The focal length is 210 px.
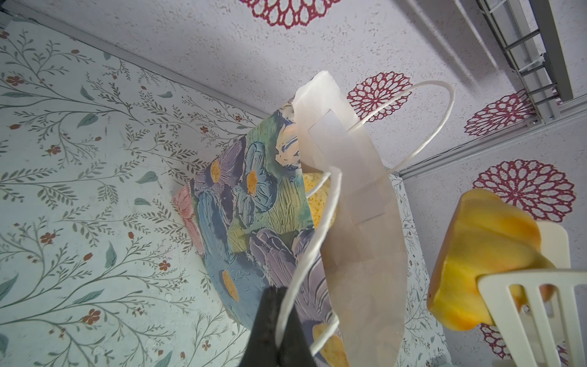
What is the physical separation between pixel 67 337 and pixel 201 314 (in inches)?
6.05

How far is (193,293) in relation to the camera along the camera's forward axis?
32.4 cm

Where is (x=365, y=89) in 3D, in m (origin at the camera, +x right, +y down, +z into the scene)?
(0.228, -0.223, 0.529)

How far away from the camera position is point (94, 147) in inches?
12.45

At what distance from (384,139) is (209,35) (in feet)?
2.001

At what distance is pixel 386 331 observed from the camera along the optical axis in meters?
0.156

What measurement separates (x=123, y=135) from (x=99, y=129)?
0.032 metres

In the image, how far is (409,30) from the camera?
0.405 metres

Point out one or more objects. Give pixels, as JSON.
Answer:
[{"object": "cord handle", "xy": [317, 238]}]

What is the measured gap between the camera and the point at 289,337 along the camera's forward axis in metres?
0.065

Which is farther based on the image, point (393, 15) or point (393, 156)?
point (393, 156)

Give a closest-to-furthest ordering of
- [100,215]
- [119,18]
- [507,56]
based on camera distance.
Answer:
[100,215], [119,18], [507,56]

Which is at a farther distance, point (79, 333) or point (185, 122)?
point (185, 122)

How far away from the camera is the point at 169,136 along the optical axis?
385mm

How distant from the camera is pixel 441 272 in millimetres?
135

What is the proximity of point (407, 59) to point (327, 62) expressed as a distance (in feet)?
0.590

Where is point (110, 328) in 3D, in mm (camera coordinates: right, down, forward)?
(-213, 176, 263)

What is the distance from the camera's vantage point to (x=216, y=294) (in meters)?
0.341
